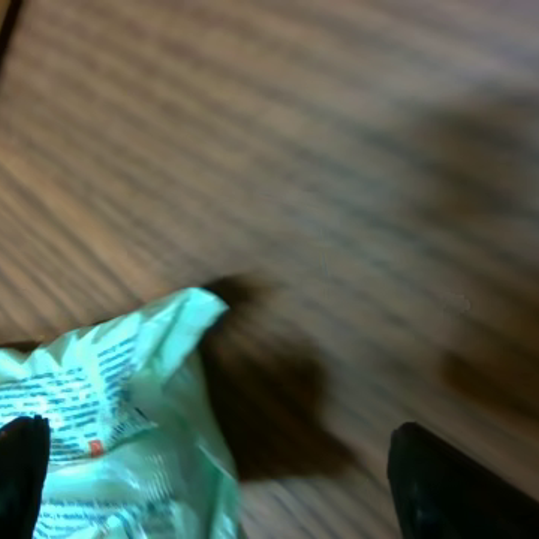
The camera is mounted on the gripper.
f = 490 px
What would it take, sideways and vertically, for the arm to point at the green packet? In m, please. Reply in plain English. 0.017 m left and 0.015 m down to line up with the green packet.
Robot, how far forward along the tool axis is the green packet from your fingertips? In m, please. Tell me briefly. Estimated 0.007 m.
